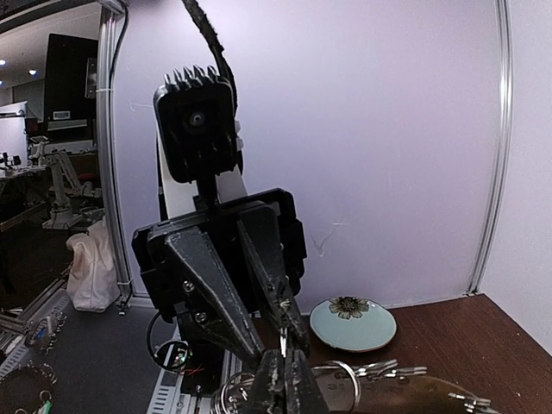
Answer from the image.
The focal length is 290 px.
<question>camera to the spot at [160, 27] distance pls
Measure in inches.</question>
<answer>The camera is 20.9 in from the spot at [160, 27].</answer>
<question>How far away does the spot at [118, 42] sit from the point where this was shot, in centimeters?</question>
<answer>The depth is 52.5 cm.</answer>
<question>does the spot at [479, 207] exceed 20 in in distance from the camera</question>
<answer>yes</answer>
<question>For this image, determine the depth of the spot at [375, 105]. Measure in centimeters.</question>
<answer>The spot at [375, 105] sits about 61.7 cm away.</answer>
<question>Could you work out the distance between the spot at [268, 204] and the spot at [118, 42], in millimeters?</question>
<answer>About 621 mm, straight-line.</answer>
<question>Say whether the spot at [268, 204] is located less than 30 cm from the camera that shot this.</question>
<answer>yes</answer>
